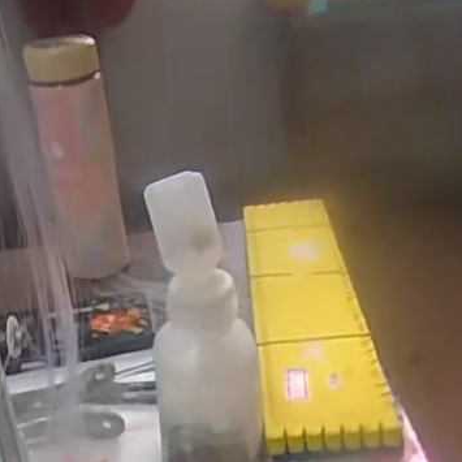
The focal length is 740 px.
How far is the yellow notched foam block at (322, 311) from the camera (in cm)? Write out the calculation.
Edges: (309, 200), (335, 452)
Actual size ≈ 20.5 cm
Size in the image = √((335 - 309)² + (452 - 200)²) = 253 px
Distance from the camera = focal length × actual size / size in the image = 740 × 20.5 / 253 = 60.0 cm
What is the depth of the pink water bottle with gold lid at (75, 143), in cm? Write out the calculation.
Edges: (57, 36), (103, 278)
Actual size ≈ 23.0 cm
Size in the image = √((103 - 57)² + (278 - 36)²) = 246 px
Distance from the camera = focal length × actual size / size in the image = 740 × 23.0 / 246 = 69.2 cm
